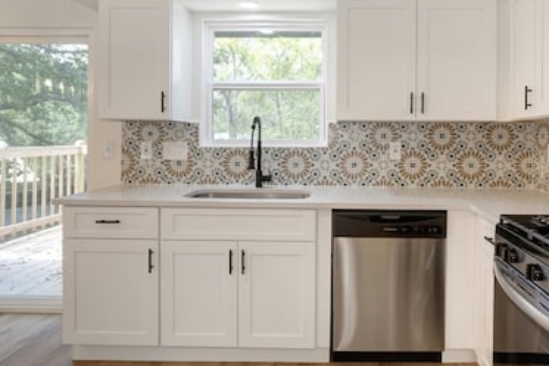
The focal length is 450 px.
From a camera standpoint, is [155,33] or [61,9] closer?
[155,33]

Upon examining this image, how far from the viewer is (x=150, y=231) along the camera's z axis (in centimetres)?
254

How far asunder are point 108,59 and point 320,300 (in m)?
1.87

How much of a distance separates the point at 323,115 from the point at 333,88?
7.6 inches

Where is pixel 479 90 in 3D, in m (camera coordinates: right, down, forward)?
(1.19, -0.54, 2.46)

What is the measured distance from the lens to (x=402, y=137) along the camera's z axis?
2.87 metres

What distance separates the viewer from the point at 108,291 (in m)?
2.62

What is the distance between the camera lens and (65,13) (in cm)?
326

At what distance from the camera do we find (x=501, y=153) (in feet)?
9.08

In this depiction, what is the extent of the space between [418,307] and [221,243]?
109 centimetres

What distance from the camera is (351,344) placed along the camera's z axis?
2.44 m

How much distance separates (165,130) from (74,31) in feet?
3.12

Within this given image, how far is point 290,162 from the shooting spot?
9.99 ft

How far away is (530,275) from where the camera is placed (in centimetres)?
133

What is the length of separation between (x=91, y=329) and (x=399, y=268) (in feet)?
5.43

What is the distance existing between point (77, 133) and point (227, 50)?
1.19 metres

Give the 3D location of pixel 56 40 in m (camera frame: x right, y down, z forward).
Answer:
(-1.48, -1.00, 3.33)

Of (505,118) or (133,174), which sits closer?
(505,118)

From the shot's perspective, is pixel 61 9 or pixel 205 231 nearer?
pixel 205 231

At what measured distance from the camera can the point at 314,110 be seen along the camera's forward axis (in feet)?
10.1

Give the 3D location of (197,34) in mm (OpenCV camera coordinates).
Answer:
(-505, -1015, 3113)
